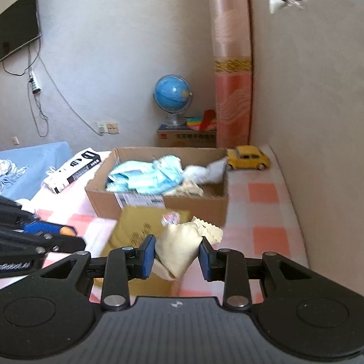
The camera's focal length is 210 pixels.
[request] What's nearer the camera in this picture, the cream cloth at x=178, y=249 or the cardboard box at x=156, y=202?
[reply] the cream cloth
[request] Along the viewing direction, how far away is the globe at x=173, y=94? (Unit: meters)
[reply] 1.012 m
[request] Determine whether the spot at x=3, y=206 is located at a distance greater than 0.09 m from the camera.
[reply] yes
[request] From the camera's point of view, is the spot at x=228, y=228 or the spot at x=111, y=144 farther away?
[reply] the spot at x=111, y=144
